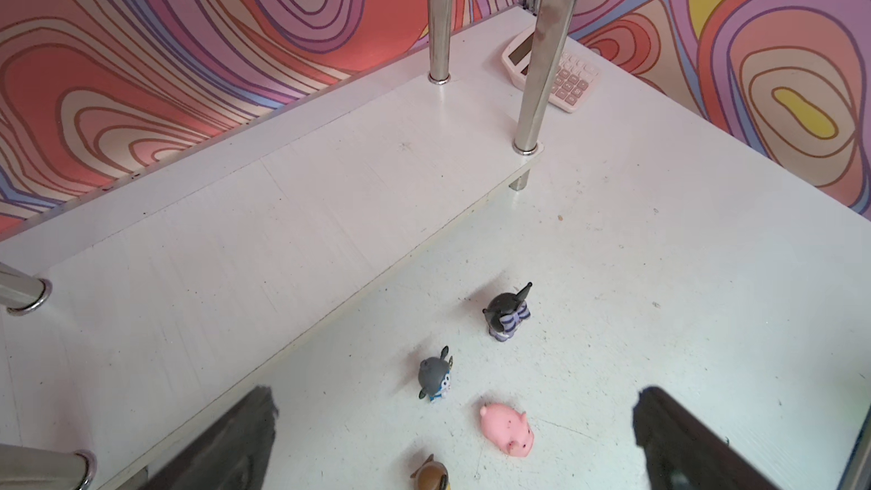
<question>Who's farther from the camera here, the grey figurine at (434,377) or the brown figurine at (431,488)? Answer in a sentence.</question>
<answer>Depth comparison of the grey figurine at (434,377) and the brown figurine at (431,488): the farther is the grey figurine.</answer>
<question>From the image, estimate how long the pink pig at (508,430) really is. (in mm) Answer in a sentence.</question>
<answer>Taking its longest dimension, the pink pig at (508,430) measures about 47 millimetres.</answer>
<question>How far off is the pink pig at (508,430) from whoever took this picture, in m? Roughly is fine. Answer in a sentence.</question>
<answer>Looking through the camera, the pink pig at (508,430) is about 0.31 metres away.</answer>
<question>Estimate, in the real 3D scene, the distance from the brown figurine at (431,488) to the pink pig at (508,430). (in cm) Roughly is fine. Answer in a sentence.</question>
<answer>Between the brown figurine at (431,488) and the pink pig at (508,430), the distance is 7 centimetres.</answer>
